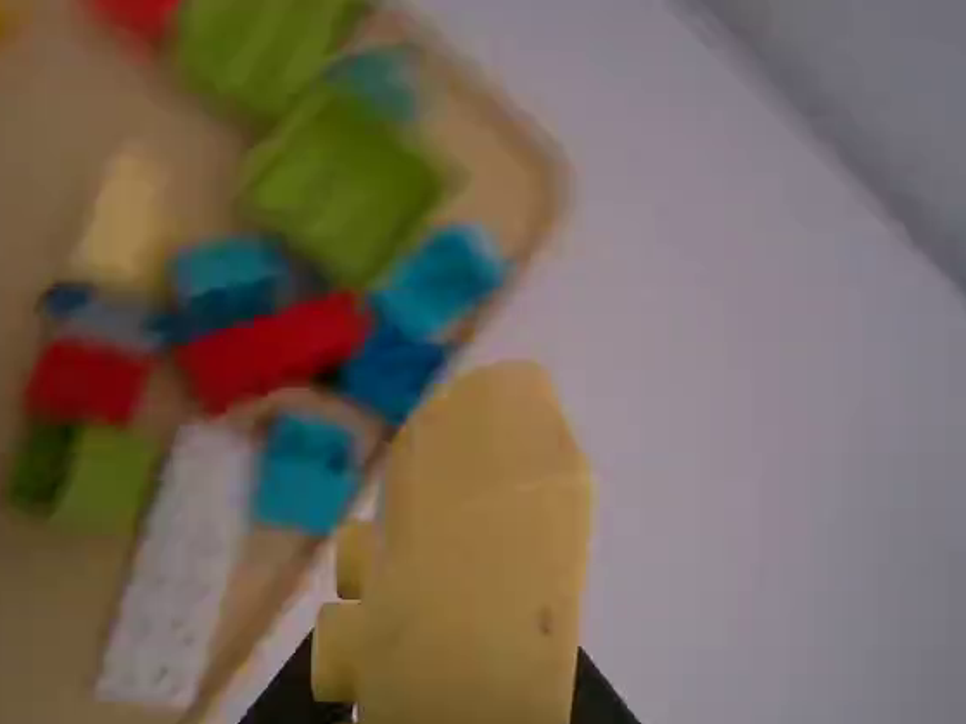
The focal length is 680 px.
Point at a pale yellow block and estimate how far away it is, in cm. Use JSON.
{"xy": [118, 258], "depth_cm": 24.0}
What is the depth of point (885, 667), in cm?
35.5
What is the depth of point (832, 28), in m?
0.39
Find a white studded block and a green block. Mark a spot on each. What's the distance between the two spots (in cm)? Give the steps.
White studded block: pixel (156, 655), depth ≈ 22.9 cm
Green block: pixel (341, 182), depth ≈ 26.4 cm
Offset in the image plane ≈ 18.3 cm
Depth offset = 26.4 - 22.9 = 3.5 cm
Total distance = √(offset in the image plane² + depth offset²) = √(18.3² + 3.5²) = 18.6 cm
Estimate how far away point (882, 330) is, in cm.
40.4
